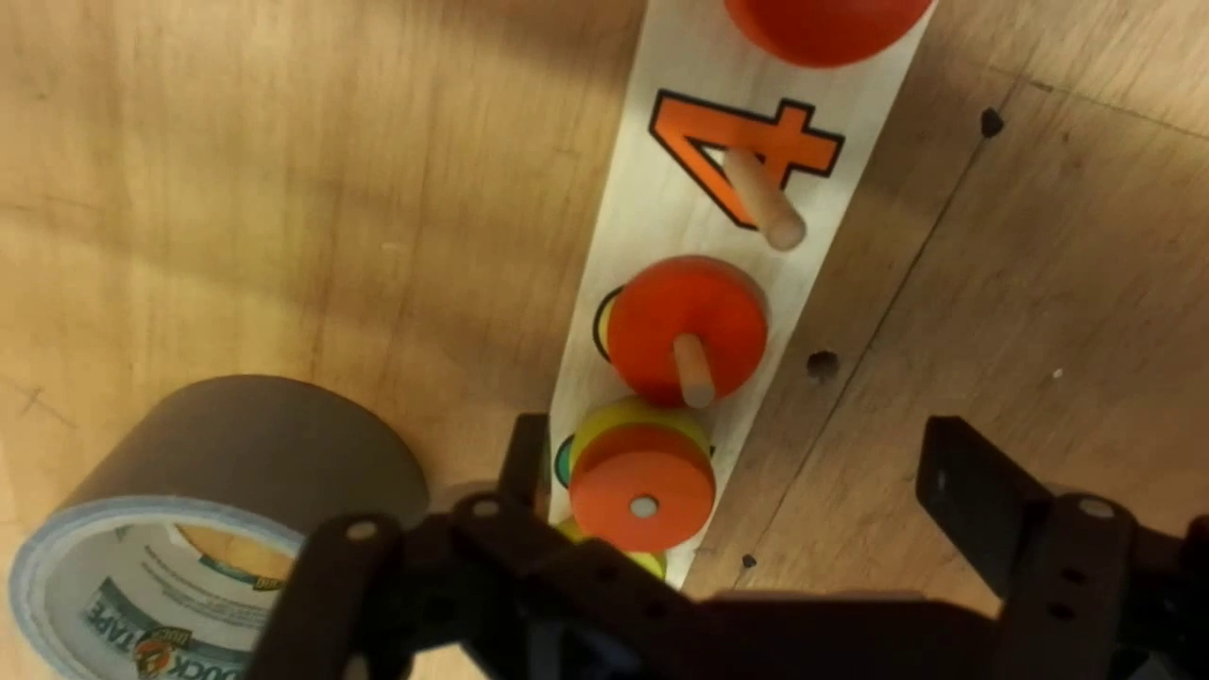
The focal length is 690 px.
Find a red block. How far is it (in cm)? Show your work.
Location: (666, 312)
Opposite edges: (606, 341), (766, 318)
Size in the image = √((766 - 606)² + (341 - 318)²) = 162 px
Real size ≈ 3.8 cm
Depth = focal length × real size / size in the image = 690 × 3.8 / 162 = 16.2 cm
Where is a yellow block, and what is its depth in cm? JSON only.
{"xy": [619, 412], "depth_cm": 17.9}
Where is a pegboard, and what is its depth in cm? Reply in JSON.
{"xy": [652, 228], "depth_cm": 16.8}
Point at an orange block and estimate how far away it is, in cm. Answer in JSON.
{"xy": [637, 467], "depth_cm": 16.7}
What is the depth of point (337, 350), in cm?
18.6
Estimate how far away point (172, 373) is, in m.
0.19
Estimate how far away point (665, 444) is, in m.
0.17
